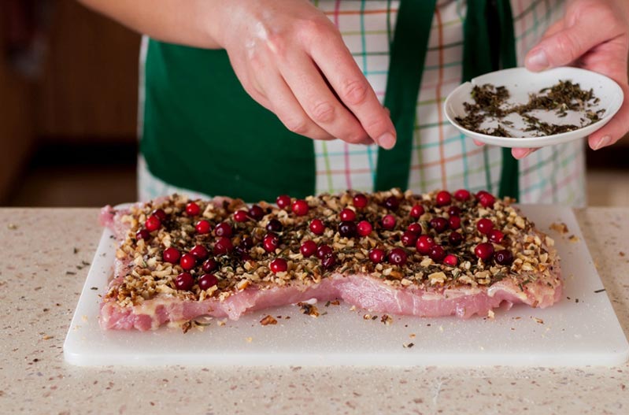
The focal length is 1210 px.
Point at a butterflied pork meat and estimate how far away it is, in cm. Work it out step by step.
Location: (327, 255)
Opposite edges: (116, 261), (553, 252)
Apparent span = sqrt((553 - 116)^2 + (261 - 252)^2) = 437 px
True span: about 29.7 cm
Depth = focal length * true span / apparent span = 1210 * 29.7 / 437 = 82.2 cm
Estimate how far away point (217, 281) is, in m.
0.80
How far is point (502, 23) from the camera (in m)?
1.01
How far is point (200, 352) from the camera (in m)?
0.77
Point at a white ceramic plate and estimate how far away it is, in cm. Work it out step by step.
Location: (520, 94)
Opposite edges: (446, 112), (623, 98)
Apparent span = sqrt((623 - 446)^2 + (112 - 98)^2) = 178 px
True span: about 13.1 cm
Depth = focal length * true span / apparent span = 1210 * 13.1 / 178 = 89.1 cm
